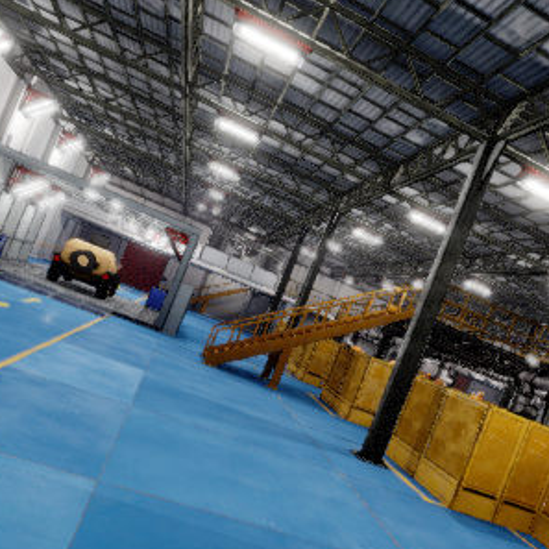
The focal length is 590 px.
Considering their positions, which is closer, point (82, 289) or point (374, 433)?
point (374, 433)

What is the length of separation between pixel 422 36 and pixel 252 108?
417 inches

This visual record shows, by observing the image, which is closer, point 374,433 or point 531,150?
point 374,433

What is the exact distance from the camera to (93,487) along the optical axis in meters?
6.24

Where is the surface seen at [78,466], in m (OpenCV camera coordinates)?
(-2.09, 2.13, 6.68)

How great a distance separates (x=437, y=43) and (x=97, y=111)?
25.7 m

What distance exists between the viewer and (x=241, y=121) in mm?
20721

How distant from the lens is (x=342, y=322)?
22.7 m

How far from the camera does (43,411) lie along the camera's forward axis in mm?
8312

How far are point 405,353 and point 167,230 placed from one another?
16.0 metres

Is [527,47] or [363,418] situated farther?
[363,418]

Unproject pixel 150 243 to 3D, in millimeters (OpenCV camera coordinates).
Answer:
(-8696, -2102, 45659)

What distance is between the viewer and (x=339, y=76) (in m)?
16.8

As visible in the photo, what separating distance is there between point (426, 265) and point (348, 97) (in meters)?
20.4

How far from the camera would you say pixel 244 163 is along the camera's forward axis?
105 ft

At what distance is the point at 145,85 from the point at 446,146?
14178 mm

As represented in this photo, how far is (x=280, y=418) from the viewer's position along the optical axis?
1459 centimetres

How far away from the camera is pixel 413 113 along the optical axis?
17042mm

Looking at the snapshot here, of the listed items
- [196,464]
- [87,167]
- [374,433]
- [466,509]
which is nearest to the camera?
[196,464]

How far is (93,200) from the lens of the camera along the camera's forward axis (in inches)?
1159

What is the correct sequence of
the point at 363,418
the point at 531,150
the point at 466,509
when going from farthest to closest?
1. the point at 363,418
2. the point at 531,150
3. the point at 466,509

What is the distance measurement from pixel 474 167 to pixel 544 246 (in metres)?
11.6

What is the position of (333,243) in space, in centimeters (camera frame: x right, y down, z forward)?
(387, -183, 3650)
